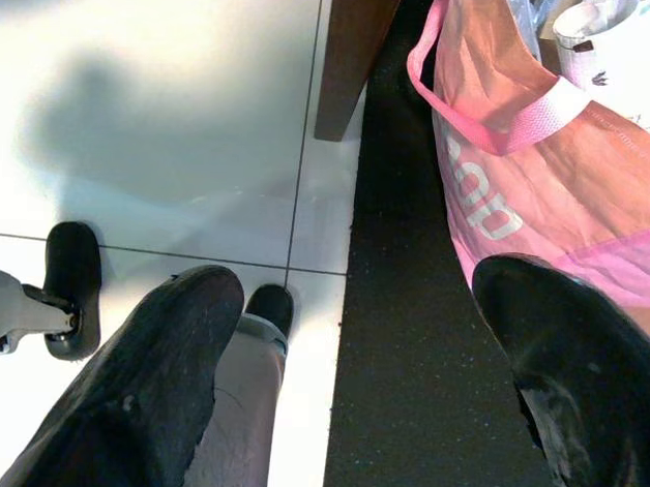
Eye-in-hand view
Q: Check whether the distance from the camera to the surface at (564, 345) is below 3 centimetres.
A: No
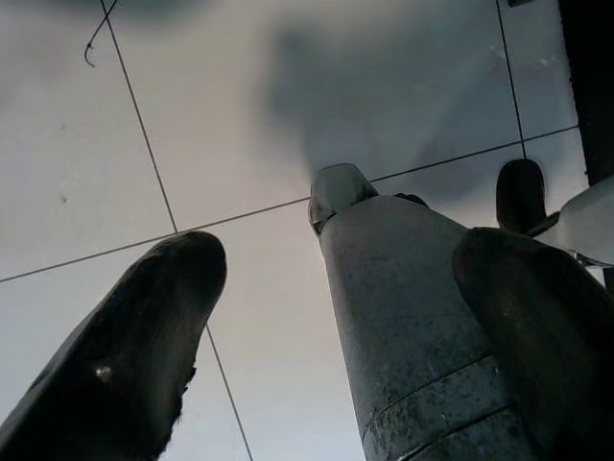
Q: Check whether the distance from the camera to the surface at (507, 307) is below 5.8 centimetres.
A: No
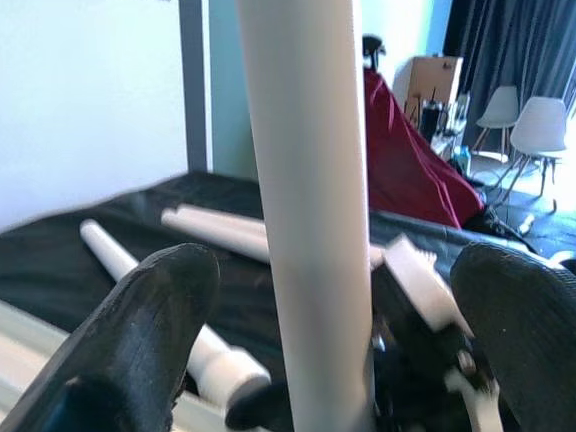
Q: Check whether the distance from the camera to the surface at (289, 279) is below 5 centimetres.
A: No
